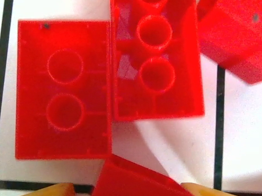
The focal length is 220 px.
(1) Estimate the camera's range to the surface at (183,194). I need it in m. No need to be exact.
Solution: Maybe 0.07 m.
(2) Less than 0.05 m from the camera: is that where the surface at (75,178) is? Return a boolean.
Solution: false
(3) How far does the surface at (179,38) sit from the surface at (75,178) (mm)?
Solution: Approximately 70 mm.
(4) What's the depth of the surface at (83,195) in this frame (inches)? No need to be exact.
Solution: Its depth is about 4 in.
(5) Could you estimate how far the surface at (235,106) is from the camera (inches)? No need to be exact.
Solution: 4 in from the camera.
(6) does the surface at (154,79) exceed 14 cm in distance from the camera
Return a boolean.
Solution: false
